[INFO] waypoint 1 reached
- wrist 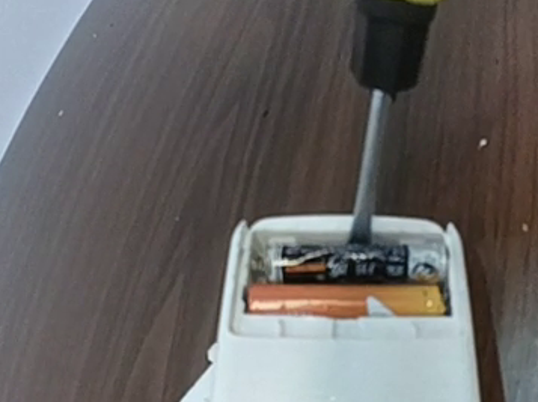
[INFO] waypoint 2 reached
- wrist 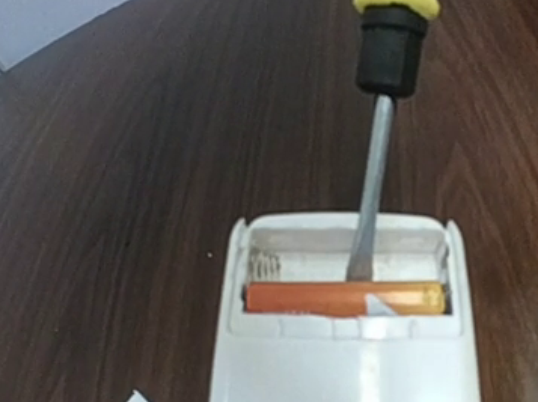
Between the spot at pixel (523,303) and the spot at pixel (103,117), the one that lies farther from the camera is the spot at pixel (103,117).
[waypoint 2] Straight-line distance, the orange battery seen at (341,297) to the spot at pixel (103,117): 0.32 metres.
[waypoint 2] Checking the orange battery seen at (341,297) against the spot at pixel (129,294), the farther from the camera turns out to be the spot at pixel (129,294).
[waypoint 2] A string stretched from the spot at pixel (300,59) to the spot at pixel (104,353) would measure 0.20 metres.
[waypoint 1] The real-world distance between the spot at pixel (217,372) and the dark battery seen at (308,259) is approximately 0.03 metres.
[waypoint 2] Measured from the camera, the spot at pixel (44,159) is 0.38 metres away.
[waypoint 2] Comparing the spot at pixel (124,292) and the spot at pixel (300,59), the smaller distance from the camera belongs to the spot at pixel (124,292).
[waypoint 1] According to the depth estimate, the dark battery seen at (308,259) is 0.12 metres from the camera.
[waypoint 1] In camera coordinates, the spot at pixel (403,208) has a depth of 0.14 metres.
